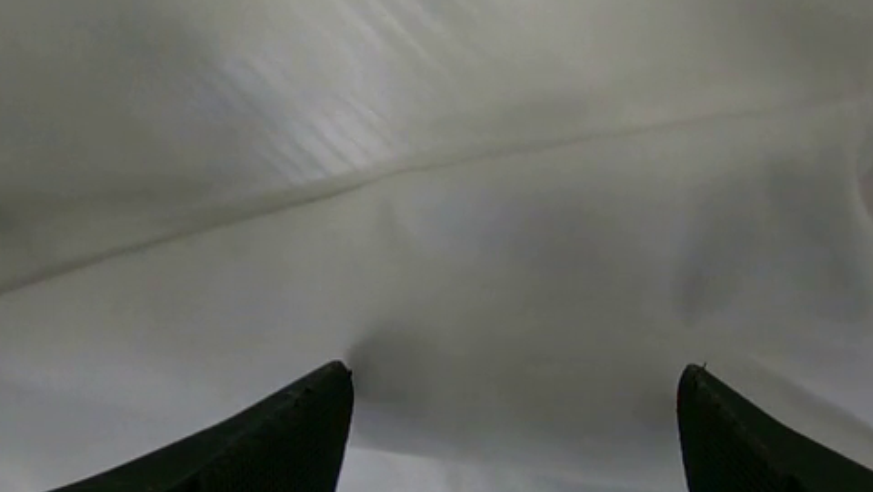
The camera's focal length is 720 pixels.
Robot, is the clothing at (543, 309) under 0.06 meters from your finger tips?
Yes
